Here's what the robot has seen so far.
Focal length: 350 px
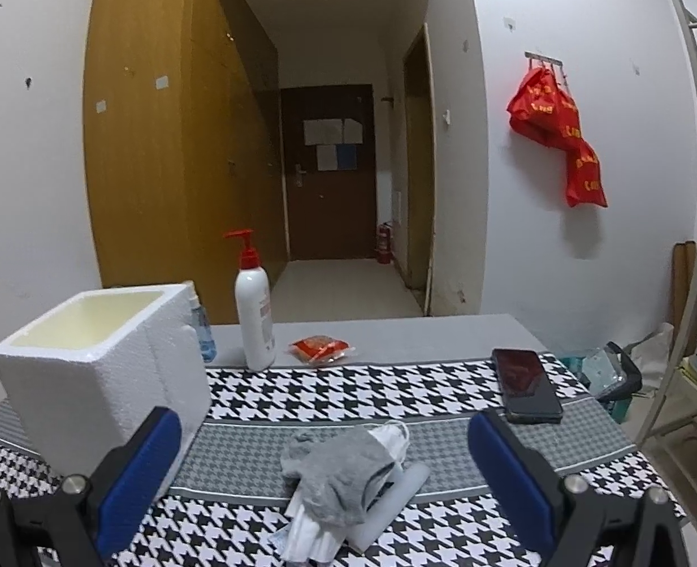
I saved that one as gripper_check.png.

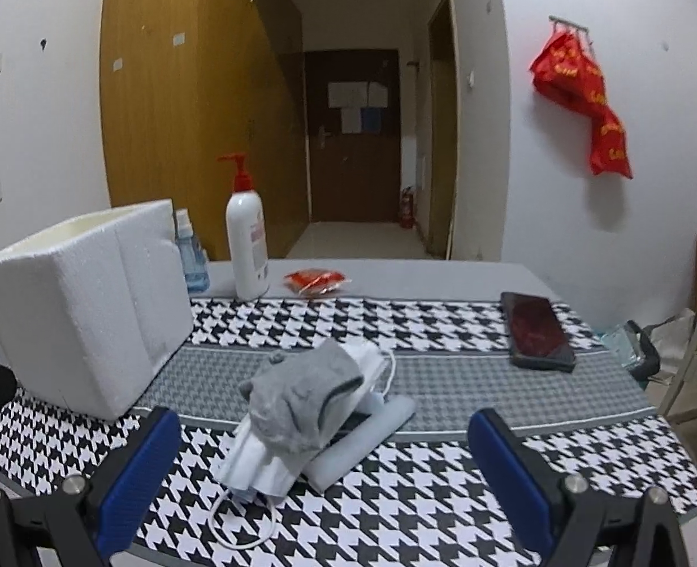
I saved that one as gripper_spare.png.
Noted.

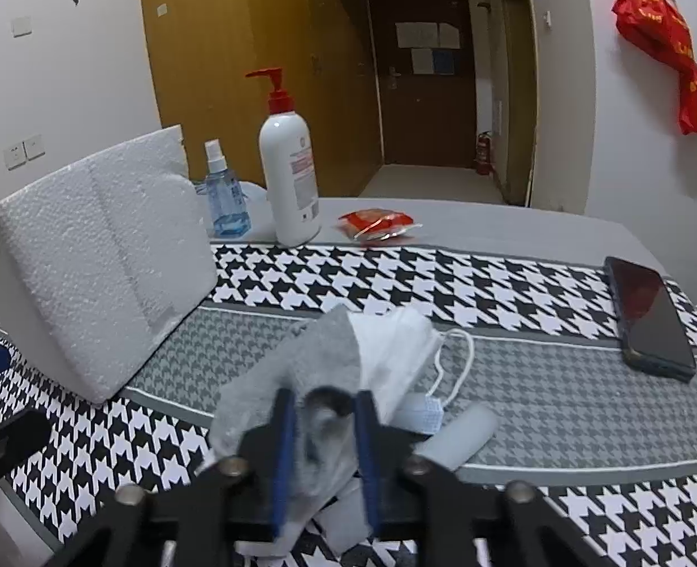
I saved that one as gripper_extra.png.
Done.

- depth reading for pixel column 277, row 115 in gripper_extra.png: 32.5 centimeters
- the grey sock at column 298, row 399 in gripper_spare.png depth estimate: 20.0 centimeters
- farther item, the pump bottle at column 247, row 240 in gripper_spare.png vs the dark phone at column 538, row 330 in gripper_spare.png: the pump bottle
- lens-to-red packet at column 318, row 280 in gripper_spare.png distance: 47.0 centimeters
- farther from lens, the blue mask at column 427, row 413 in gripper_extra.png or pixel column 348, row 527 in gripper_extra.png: the blue mask at column 427, row 413 in gripper_extra.png
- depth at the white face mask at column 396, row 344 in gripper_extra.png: 14.4 centimeters
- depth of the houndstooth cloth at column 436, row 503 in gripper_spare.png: 18.8 centimeters
